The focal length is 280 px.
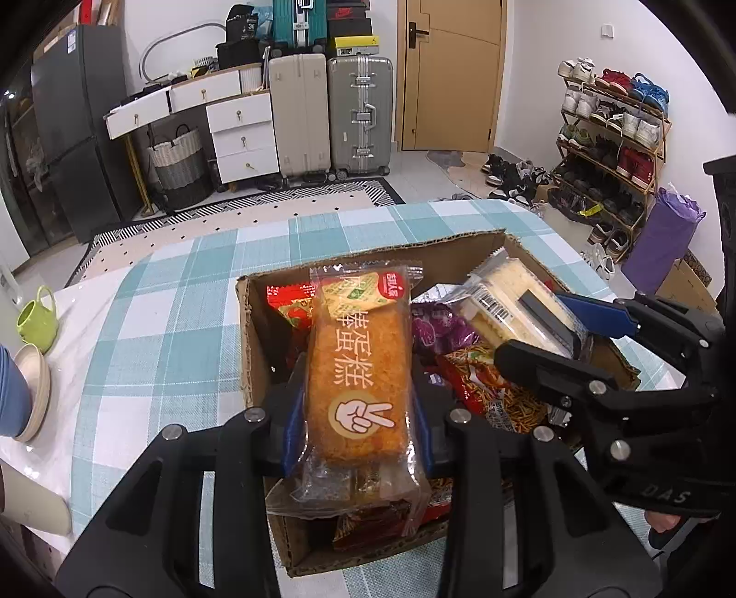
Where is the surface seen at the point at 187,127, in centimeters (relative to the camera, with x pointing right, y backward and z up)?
(-124.9, -150.5, 114.9)

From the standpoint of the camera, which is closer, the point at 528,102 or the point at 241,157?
the point at 241,157

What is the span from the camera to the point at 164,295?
1.124 ft

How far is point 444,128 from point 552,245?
2.69m

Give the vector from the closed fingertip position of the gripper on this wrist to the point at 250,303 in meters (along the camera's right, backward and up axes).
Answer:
(-0.074, -0.047, 0.025)

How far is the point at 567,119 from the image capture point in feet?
4.99

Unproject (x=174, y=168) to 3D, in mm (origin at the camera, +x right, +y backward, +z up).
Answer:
(-1300, -1526, 830)

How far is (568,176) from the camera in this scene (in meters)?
1.63

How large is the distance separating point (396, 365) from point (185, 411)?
0.24m

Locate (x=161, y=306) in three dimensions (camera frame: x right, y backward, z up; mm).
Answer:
(-282, -327, -26)

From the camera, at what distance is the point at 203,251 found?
1.373 feet

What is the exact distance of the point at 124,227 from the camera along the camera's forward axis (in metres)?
1.65

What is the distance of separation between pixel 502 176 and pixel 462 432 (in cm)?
253.4

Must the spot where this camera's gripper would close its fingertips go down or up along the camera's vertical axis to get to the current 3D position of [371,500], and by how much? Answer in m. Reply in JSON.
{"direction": "down", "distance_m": 0.039}

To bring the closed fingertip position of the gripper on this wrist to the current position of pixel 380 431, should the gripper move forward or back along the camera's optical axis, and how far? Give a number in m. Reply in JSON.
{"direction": "back", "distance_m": 0.037}

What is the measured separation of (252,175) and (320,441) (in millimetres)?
2058

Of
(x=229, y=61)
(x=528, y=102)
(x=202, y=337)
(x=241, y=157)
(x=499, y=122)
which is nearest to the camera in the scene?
(x=202, y=337)

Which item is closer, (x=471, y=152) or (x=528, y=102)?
(x=528, y=102)

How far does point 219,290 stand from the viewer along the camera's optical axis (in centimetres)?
35.3

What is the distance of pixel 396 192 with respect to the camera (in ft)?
6.18

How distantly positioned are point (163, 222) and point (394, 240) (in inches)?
77.66

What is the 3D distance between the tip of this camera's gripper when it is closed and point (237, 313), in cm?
24.6

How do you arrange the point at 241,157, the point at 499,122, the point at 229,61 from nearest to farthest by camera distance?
the point at 229,61, the point at 241,157, the point at 499,122

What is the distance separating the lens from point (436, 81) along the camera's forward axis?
7.122 ft

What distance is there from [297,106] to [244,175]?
610 millimetres

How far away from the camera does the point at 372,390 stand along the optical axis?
103 millimetres
